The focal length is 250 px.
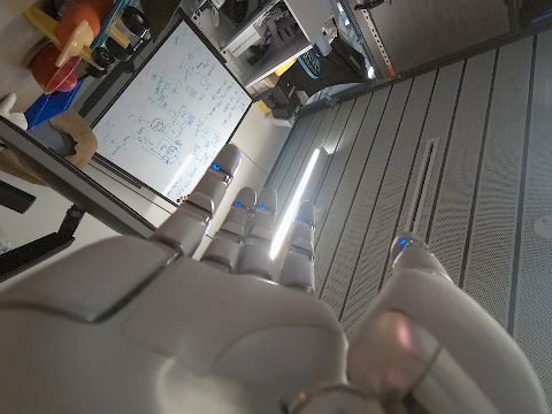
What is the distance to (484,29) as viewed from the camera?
1.516 m

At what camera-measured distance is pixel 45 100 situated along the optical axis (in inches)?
49.20

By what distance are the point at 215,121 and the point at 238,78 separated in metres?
0.436

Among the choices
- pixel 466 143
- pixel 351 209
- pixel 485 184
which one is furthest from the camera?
pixel 351 209

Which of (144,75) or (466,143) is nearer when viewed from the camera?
(466,143)

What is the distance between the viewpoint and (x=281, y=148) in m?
2.764

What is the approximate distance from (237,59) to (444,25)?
1.581 meters

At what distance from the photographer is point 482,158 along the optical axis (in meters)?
1.281

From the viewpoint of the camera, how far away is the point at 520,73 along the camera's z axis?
4.467 ft

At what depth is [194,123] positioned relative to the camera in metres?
2.037

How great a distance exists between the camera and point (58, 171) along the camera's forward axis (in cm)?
51.1

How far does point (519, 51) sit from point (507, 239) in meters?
1.205

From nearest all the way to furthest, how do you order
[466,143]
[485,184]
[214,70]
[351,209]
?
[485,184]
[466,143]
[351,209]
[214,70]

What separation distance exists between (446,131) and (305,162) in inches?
47.23

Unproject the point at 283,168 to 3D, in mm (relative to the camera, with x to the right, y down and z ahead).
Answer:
(93, -360, 2606)

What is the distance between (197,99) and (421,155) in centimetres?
166.3

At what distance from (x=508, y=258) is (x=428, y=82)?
1373 millimetres

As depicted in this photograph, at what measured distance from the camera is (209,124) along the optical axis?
82.59 inches

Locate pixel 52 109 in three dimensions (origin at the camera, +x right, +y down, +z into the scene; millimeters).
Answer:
(-1060, -430, 1384)

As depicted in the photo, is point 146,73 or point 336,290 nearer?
point 336,290

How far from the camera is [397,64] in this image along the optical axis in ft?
6.441

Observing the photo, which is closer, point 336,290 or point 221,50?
point 336,290

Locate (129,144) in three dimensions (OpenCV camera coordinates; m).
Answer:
(-0.947, -0.379, 1.826)
